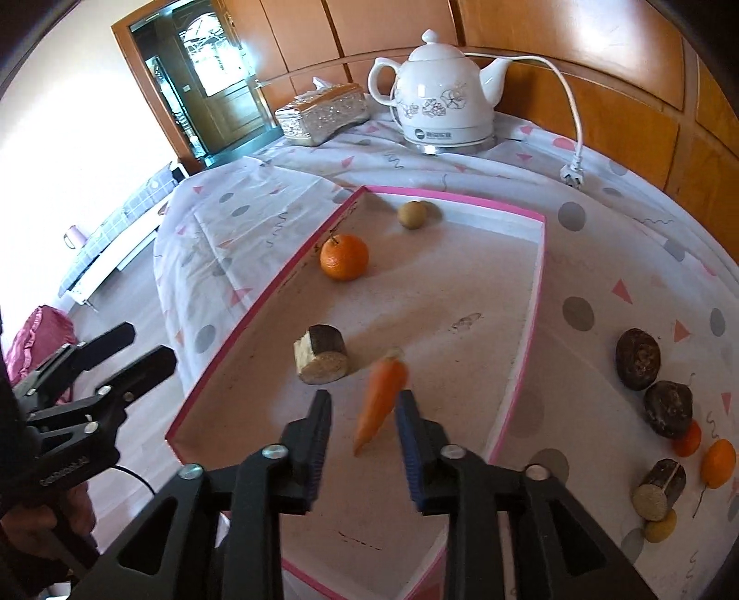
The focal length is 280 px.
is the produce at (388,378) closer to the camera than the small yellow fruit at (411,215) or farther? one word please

closer

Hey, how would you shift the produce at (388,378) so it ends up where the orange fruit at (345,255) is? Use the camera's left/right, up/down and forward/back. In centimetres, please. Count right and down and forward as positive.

-2.9, -8.5, +5.2

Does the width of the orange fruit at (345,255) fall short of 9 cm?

yes

